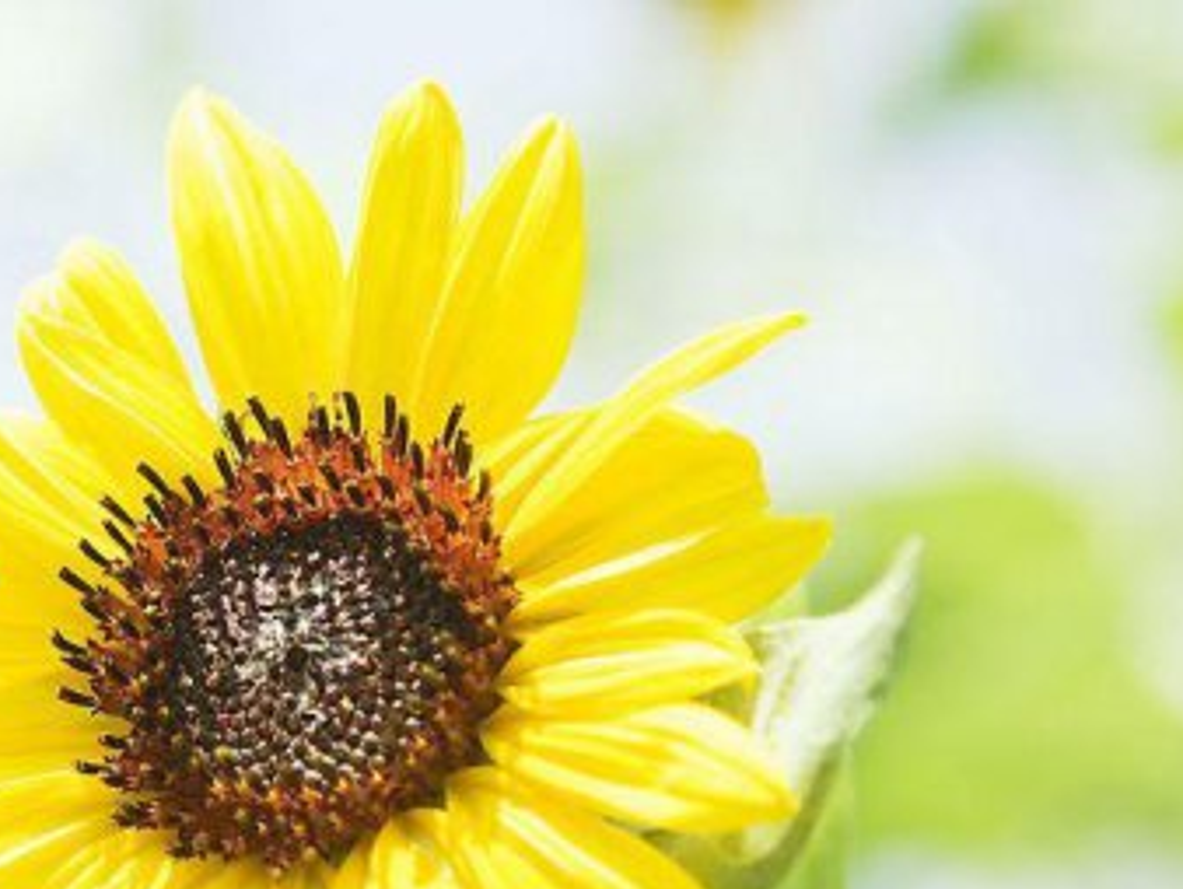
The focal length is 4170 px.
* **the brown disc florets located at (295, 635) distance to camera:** 19 in
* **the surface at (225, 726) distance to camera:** 19 in
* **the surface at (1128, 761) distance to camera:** 31 in
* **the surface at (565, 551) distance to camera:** 17 in
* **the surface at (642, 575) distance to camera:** 17 in
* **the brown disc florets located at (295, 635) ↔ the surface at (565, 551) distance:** 2 in
